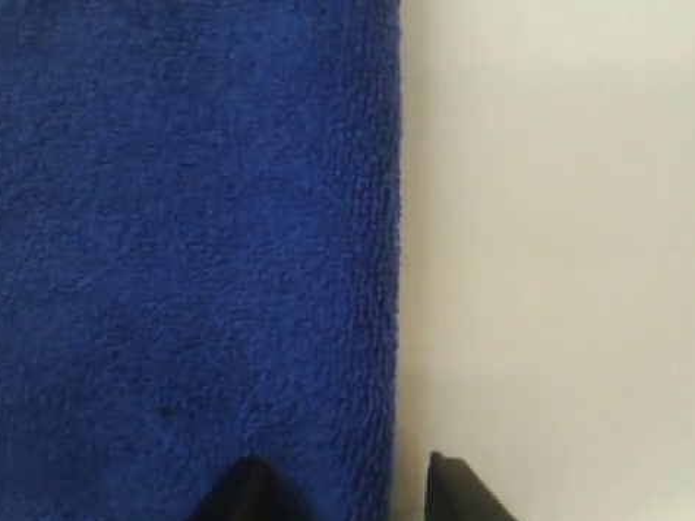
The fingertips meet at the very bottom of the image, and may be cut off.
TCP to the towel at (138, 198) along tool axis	23 mm
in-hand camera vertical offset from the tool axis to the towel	up: 47 mm
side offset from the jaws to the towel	left: 36 mm
